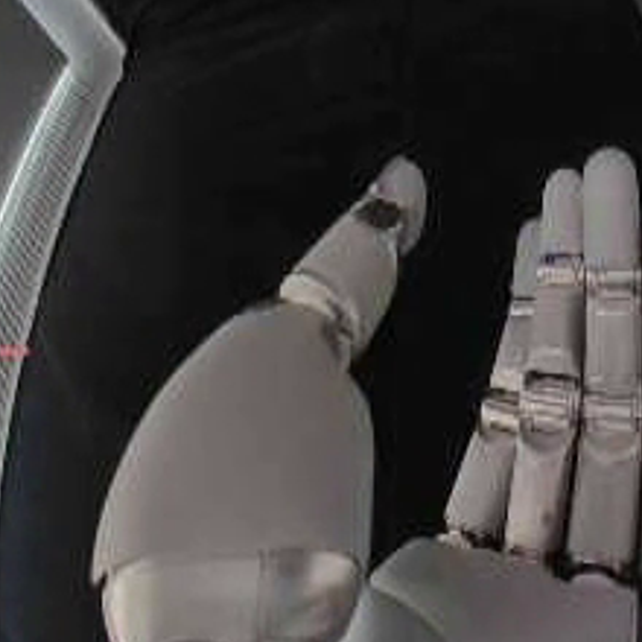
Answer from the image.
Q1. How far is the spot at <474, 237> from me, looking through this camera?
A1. 63.6 cm

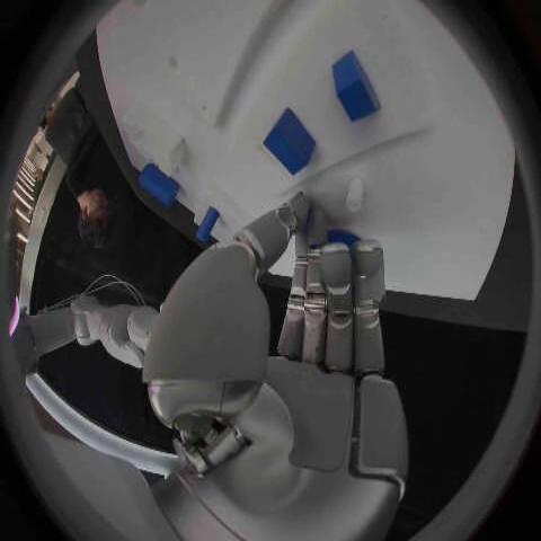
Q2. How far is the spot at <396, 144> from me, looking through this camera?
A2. 5.3 cm

